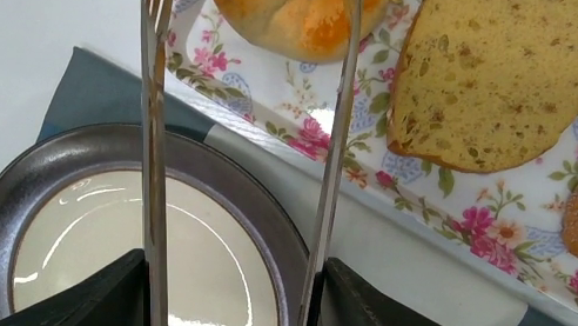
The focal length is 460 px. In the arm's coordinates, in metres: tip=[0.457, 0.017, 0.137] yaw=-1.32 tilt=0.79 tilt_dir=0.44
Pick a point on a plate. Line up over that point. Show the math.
Plate: at (59, 214)
Going straight down, the gripper lands at: (274, 225)
Error right in the picture ≈ -0.130 m
Error up in the picture ≈ 0.000 m
Picture right, in the arm's axes = (cos(yaw), sin(yaw)) = (cos(-1.32), sin(-1.32)) = (0.248, -0.969)
Picture up, in the arm's axes = (-sin(yaw), cos(yaw)) = (0.969, 0.248)
Move = error right × picture right + error up × picture up = -0.130 × (0.248, -0.969) + 0.000 × (0.969, 0.248) = (-0.032, 0.126) m
Goal = tip + move = (0.457, 0.017) + (-0.032, 0.126) = (0.425, 0.143) m
Length of the move = √((-0.032)² + 0.126²) = 0.130 m
Lined up before moving (within 0.02 m)? 0.130 ≥ 0.02, so no
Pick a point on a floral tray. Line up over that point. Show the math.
Floral tray: at (503, 214)
Going straight down, the gripper lands at: (274, 225)
Error right in the picture ≈ 0.117 m
Error up in the picture ≈ 0.006 m
Picture right, in the arm's axes = (cos(yaw), sin(yaw)) = (cos(-1.32), sin(-1.32)) = (0.248, -0.969)
Picture up, in the arm's axes = (-sin(yaw), cos(yaw)) = (0.969, 0.248)
Move = error right × picture right + error up × picture up = 0.117 × (0.248, -0.969) + 0.006 × (0.969, 0.248) = (0.035, -0.112) m
Goal = tip + move = (0.457, 0.017) + (0.035, -0.112) = (0.492, -0.095) m
Length of the move = √(0.035² + (-0.112)²) = 0.117 m
Lined up before moving (within 0.02 m)? 0.117 ≥ 0.02, so no
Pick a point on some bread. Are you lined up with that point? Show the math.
Bread: at (516, 11)
Going straight down, the gripper lands at: (274, 225)
Error right in the picture ≈ 0.108 m
Error up in the picture ≈ 0.100 m
Picture right, in the arm's axes = (cos(yaw), sin(yaw)) = (cos(-1.32), sin(-1.32)) = (0.248, -0.969)
Picture up, in the arm's axes = (-sin(yaw), cos(yaw)) = (0.969, 0.248)
Move = error right × picture right + error up × picture up = 0.108 × (0.248, -0.969) + 0.100 × (0.969, 0.248) = (0.124, -0.080) m
Goal = tip + move = (0.457, 0.017) + (0.124, -0.080) = (0.581, -0.063) m
Length of the move = √(0.124² + (-0.080)²) = 0.148 m
Lined up (within 0.02 m)? 0.148 ≥ 0.02, so no
